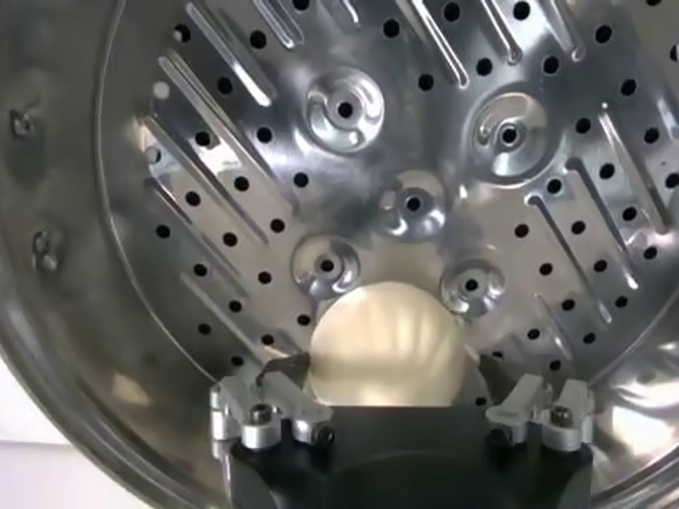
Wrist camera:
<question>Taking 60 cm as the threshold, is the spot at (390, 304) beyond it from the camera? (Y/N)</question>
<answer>N</answer>
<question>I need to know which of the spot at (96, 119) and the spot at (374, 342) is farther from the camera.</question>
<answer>spot at (374, 342)</answer>
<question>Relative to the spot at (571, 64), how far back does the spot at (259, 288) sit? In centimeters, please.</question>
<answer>4.9</answer>
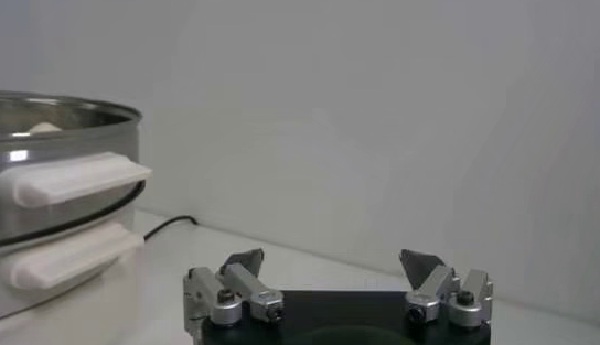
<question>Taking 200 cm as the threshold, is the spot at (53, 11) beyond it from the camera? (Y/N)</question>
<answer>N</answer>
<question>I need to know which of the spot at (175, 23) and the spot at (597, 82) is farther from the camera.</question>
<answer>spot at (175, 23)</answer>
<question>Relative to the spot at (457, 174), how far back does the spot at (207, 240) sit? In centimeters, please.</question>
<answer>11.8</answer>
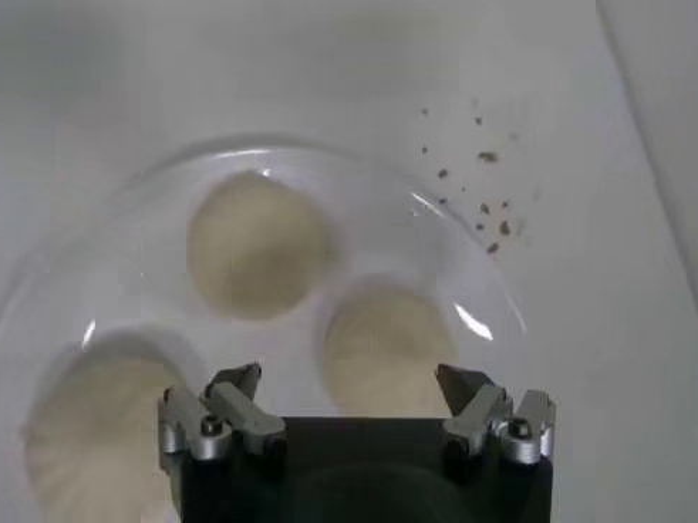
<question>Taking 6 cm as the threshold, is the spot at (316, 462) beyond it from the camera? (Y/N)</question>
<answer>Y</answer>
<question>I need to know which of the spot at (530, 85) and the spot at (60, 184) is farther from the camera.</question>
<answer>spot at (530, 85)</answer>
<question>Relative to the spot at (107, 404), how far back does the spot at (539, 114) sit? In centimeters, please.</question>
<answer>15.3</answer>
